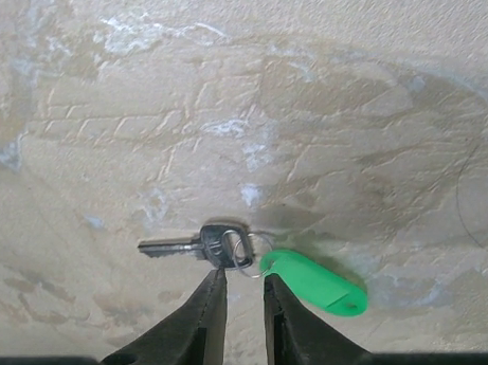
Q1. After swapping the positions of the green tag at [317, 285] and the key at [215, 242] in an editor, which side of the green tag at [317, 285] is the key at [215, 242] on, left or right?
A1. right

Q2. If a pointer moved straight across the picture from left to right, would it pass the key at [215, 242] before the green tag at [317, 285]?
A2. yes

